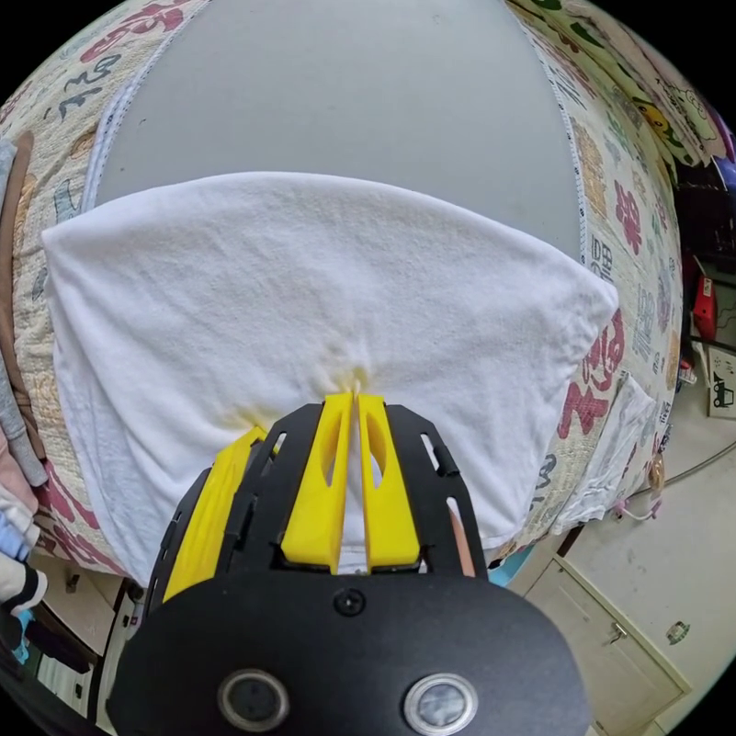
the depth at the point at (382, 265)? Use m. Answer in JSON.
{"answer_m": 0.173}

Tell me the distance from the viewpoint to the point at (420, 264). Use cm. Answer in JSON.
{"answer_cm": 18.0}

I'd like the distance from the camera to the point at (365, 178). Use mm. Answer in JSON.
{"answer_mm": 168}

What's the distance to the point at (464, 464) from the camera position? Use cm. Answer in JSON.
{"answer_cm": 23.8}

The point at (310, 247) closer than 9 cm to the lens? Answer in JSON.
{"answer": false}

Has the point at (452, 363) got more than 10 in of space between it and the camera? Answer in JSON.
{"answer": false}

